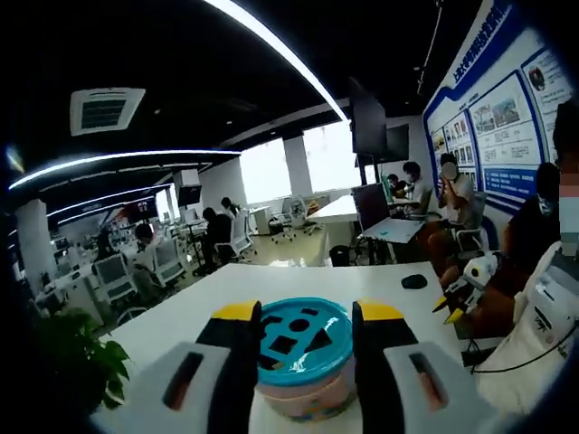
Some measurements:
Query: How much distance separates the camera from the spot at column 425, row 89? [feet] Number only.
Result: 7.9
Query: Is the spot at column 292, row 136 more than 40 ft from where the picture was taken? Write 1 for yes and 0 for no.
Result: 0
Query: What is the distance between the camera and the spot at column 313, row 79? [feet] Number only.
Result: 6.6
Query: Tell me the distance between the camera and the spot at column 279, row 70. [feet] Number only.
Result: 7.0
